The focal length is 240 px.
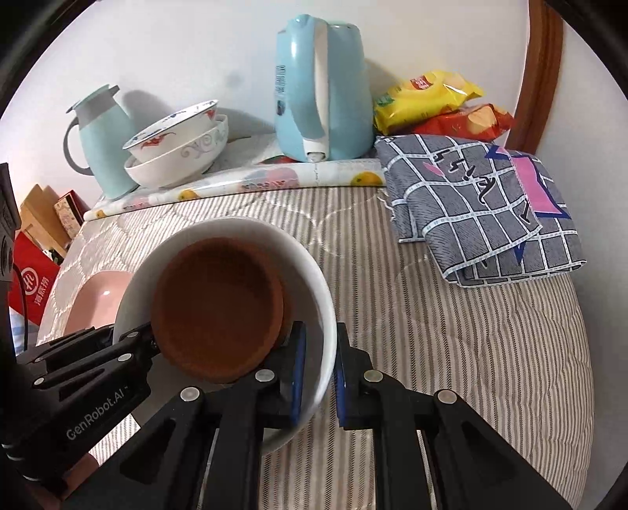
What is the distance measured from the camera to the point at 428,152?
0.766ft

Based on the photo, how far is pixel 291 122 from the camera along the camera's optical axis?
0.271 meters

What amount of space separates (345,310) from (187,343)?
0.451 feet

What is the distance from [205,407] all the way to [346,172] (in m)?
0.274

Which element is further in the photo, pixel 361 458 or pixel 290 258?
pixel 361 458

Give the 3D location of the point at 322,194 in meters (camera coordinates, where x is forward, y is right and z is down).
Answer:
(0.292, 0.005, -0.091)

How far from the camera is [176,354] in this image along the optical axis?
97 millimetres

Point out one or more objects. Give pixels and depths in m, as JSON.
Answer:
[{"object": "folded grey checked cloth", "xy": [483, 204], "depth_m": 0.214}, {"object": "brown bowl", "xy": [216, 306], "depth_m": 0.115}, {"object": "white bowl", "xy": [318, 283], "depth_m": 0.101}, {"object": "blue kettle", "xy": [322, 90], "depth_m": 0.211}]

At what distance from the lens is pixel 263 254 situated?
11.5 cm

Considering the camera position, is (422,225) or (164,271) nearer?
(164,271)

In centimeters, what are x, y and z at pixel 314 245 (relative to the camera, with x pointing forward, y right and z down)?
(25.1, -0.4, -2.2)

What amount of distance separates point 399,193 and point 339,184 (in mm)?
82

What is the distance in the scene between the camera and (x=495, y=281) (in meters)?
0.206

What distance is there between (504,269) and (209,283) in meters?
0.275

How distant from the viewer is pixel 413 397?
0.224 feet

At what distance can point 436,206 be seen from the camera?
19.3 cm

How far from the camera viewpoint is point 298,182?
0.286m

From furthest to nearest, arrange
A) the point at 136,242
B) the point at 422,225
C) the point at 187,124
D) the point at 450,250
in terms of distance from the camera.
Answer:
1. the point at 136,242
2. the point at 187,124
3. the point at 422,225
4. the point at 450,250
